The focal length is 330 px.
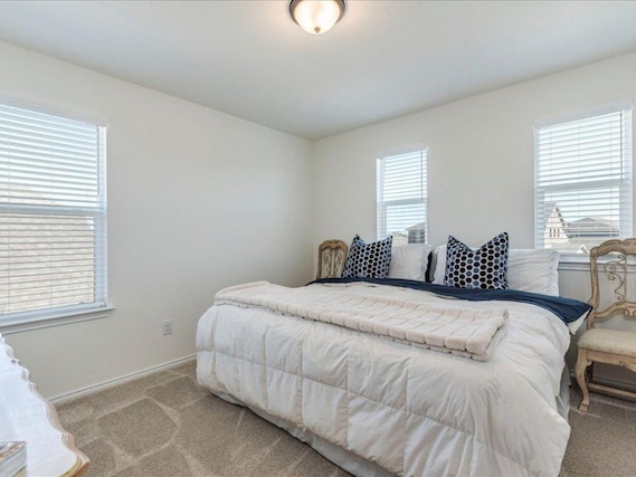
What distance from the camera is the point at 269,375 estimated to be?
1.79 m

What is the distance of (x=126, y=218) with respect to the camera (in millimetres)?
2637

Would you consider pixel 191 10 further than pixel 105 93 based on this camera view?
No

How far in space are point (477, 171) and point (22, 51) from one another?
3.68 m

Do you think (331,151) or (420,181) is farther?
(331,151)

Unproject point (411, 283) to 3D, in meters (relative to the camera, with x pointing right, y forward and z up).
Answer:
(0.79, 2.82, -0.38)

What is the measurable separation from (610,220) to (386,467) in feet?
8.29

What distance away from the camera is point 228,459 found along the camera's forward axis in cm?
165

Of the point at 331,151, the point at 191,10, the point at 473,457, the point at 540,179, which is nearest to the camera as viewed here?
the point at 473,457

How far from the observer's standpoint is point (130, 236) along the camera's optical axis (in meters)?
2.66

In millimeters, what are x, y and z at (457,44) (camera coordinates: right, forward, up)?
(937, 2247, 1310)

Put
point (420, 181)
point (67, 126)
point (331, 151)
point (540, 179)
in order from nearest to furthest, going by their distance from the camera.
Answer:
1. point (67, 126)
2. point (540, 179)
3. point (420, 181)
4. point (331, 151)

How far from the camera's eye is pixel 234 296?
7.10 ft

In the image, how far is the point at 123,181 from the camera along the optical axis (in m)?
2.61

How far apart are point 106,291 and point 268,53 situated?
219cm

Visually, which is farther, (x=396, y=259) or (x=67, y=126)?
(x=396, y=259)

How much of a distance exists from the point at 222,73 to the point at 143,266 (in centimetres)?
172

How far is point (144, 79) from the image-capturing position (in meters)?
2.62

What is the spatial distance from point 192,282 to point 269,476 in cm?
196

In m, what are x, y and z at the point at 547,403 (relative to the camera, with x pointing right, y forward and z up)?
(0.79, 1.17, -0.57)

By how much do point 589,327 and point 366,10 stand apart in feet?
8.76

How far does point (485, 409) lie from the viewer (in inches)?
44.7

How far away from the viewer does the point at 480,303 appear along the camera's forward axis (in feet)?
7.09
